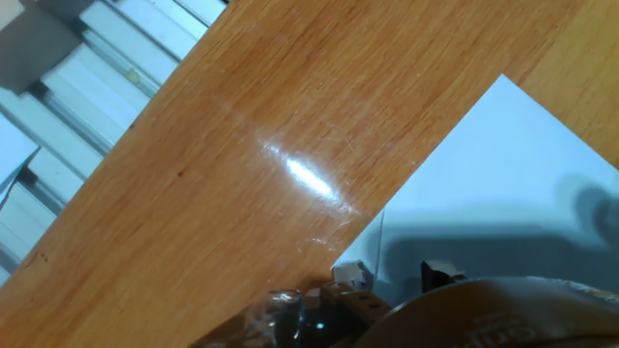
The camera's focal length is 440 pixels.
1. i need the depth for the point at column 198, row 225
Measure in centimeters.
25.6 cm
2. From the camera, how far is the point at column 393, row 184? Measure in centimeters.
25.0 cm
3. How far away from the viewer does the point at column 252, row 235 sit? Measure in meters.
0.254 m
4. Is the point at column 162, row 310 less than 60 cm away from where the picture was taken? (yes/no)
yes
